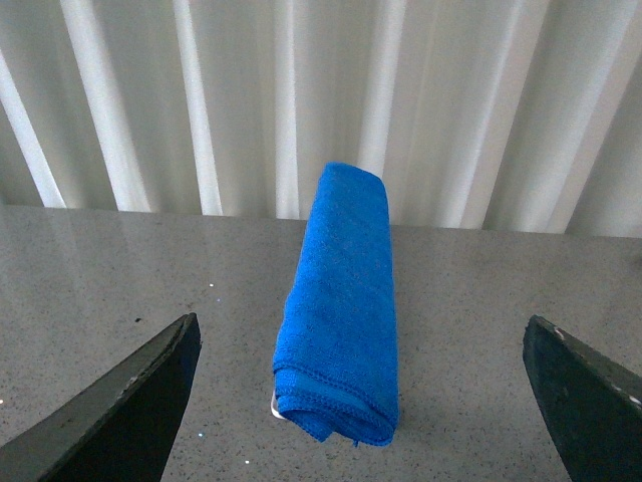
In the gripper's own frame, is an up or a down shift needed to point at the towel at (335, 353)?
down
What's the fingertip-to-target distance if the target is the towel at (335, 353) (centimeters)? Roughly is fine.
21 centimeters
